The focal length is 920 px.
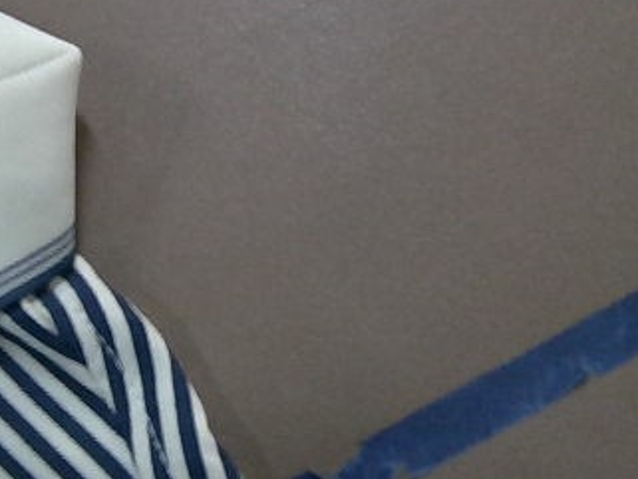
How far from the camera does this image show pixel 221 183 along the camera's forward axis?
0.597 ft

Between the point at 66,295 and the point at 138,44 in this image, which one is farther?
the point at 138,44

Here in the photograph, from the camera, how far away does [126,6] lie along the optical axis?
192mm

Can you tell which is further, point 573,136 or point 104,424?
point 573,136

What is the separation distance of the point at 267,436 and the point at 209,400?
0.012 meters

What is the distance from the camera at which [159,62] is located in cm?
18.9

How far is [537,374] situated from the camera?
17.3cm

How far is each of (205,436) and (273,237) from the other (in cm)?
4.1

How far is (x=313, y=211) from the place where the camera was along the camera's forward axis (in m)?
0.181

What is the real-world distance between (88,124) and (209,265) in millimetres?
40

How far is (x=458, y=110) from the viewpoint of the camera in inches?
7.37

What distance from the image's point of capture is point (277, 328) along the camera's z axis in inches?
6.87

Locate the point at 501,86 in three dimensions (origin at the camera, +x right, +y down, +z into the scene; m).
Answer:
(0.036, -0.031, 0.189)

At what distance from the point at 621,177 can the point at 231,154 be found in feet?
0.245

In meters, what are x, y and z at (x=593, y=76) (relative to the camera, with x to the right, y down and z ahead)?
(0.054, -0.033, 0.190)

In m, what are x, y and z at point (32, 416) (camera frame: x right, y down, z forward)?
(-0.052, 0.032, 0.164)

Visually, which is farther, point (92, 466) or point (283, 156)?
point (283, 156)

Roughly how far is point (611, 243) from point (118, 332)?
0.306ft

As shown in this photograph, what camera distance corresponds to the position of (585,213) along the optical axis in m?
0.182

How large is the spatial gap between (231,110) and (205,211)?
0.073 feet

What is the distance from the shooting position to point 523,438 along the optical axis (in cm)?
17.0
